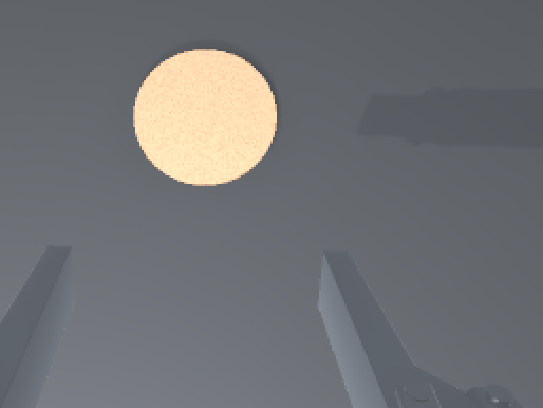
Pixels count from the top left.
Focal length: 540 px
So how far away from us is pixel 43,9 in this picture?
~33.0 cm.
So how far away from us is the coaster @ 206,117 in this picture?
~32.6 cm.
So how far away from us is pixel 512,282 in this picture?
~33.5 cm.
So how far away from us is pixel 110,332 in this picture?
~30.2 cm.
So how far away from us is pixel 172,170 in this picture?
~31.8 cm.
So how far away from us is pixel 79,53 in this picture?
~32.8 cm.
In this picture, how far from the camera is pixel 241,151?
~32.5 cm.
